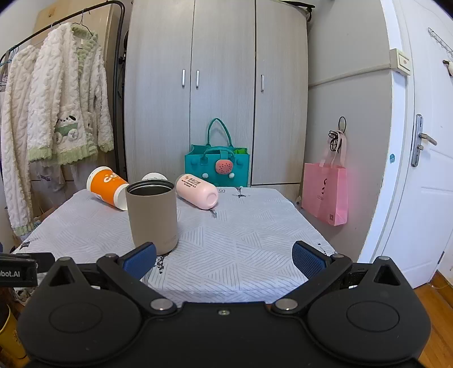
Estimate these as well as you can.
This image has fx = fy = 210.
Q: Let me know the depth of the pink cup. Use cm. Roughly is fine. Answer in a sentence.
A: The picture puts the pink cup at a depth of 47 cm.
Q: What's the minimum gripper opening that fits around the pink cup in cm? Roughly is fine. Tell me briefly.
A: The estimated width of the pink cup is 6 cm.
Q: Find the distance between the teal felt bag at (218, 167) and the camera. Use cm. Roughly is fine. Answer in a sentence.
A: The picture puts the teal felt bag at (218, 167) at a depth of 94 cm.
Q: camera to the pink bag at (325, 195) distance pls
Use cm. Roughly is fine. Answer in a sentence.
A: The camera is separated from the pink bag at (325, 195) by 94 cm.
